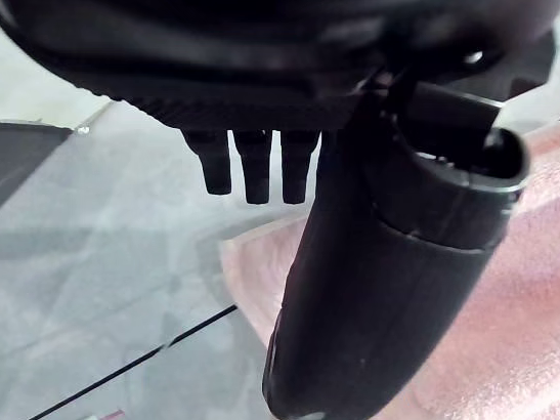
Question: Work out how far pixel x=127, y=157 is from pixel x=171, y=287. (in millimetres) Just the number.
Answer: 147

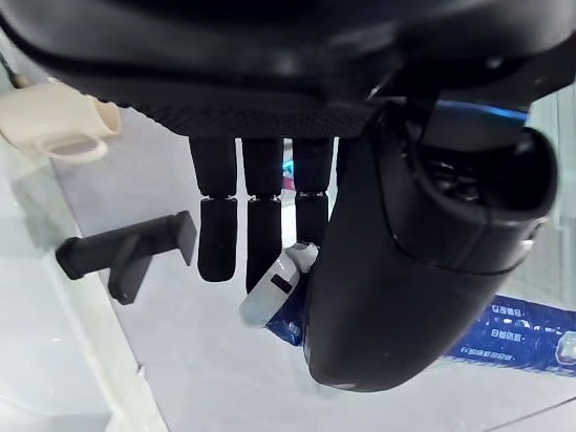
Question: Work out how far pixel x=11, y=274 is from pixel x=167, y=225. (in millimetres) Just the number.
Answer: 188

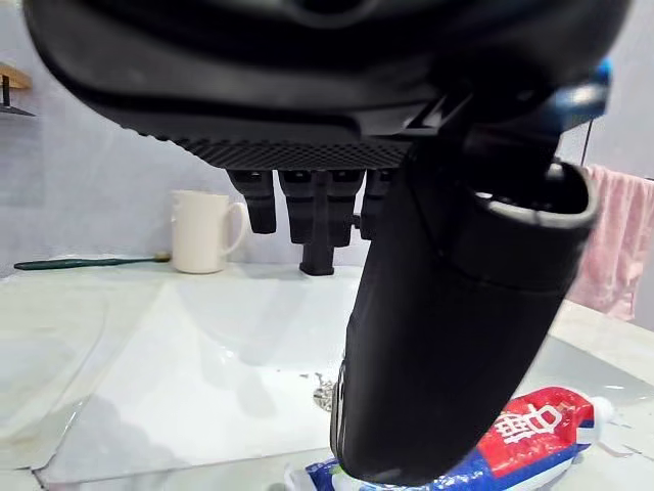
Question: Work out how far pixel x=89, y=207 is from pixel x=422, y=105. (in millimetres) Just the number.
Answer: 600

